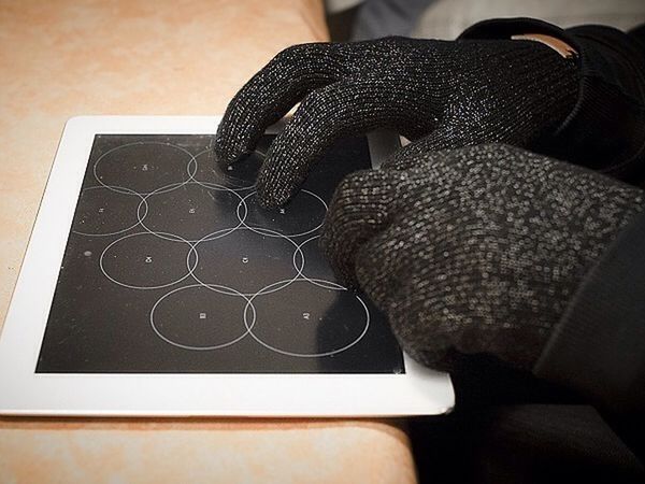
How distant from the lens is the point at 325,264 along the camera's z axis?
60cm

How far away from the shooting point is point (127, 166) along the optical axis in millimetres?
692

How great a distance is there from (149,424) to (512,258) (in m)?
0.26

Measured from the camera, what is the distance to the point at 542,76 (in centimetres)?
70

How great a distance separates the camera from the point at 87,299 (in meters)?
0.57

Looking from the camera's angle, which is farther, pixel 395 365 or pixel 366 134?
pixel 366 134

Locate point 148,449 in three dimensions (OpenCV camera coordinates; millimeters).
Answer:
(-112, 134, 493)

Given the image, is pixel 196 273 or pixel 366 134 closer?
pixel 196 273

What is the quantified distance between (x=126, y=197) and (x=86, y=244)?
0.07m

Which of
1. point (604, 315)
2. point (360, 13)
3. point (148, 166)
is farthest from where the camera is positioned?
point (360, 13)

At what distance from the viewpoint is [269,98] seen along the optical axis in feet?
2.17

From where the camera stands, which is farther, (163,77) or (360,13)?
(360,13)

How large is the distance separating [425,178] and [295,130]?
14 cm

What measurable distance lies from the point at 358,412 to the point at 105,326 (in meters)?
0.19

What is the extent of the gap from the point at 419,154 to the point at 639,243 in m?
0.18

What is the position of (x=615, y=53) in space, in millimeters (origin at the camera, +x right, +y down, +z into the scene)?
(303, -195, 783)

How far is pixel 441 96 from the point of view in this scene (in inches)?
26.2

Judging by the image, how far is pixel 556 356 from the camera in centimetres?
48

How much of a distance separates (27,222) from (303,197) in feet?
0.78

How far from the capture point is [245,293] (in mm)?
575

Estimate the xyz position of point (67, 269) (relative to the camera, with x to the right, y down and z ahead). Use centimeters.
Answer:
(-20, 2, 59)

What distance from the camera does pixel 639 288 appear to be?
0.47 meters

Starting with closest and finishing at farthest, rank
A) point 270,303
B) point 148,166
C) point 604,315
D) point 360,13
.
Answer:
1. point 604,315
2. point 270,303
3. point 148,166
4. point 360,13
